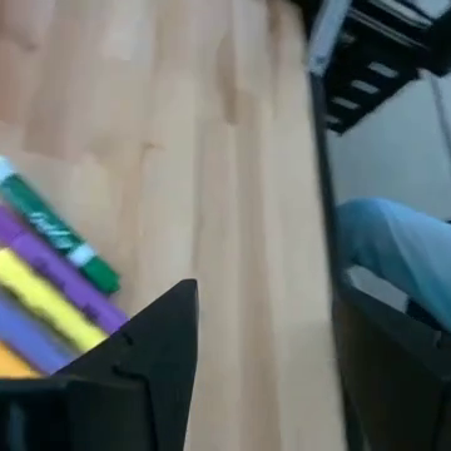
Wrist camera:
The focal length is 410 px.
> Quick check: is the pale purple marker at (x=9, y=323) more than 5.7 inches away from the fingertips on the gripper, as the crow flies? Write 1 for yes and 0 for no.
1
> Judging by the camera view, is the long yellow marker at (x=6, y=268) farther away than 20 inches from the gripper's fingertips, straight-line? Write 1 for yes and 0 for no.
0
